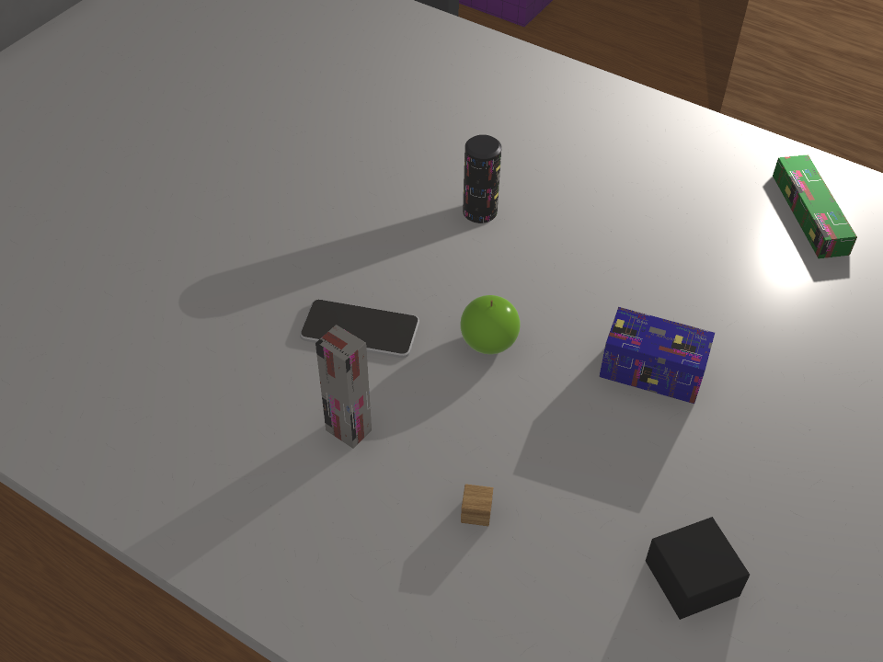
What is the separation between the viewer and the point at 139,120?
1.784 m

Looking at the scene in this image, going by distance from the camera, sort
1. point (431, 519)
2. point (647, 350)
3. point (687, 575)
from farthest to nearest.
1. point (647, 350)
2. point (431, 519)
3. point (687, 575)

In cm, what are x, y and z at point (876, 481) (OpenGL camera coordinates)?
(54.0, -18.7, -133.2)

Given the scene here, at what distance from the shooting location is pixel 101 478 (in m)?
1.321

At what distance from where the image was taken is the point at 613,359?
1.399 metres

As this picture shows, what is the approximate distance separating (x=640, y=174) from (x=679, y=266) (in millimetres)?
208

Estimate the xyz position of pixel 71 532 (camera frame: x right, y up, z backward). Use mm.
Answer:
(-783, -427, -2266)

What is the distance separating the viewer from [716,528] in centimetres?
122.5

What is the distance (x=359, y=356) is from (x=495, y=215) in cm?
47.1

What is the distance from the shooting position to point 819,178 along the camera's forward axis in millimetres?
1648

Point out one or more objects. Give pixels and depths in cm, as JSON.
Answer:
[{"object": "box", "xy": [696, 567], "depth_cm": 119.1}]

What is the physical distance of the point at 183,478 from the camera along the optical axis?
4.340 feet

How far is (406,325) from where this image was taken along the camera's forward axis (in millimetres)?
1482

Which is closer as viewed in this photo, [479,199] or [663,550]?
[663,550]

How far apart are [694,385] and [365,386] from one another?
42.7 centimetres

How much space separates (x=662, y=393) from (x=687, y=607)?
0.319 metres

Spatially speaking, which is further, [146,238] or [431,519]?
[146,238]

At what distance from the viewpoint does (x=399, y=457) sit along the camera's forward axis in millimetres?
1347
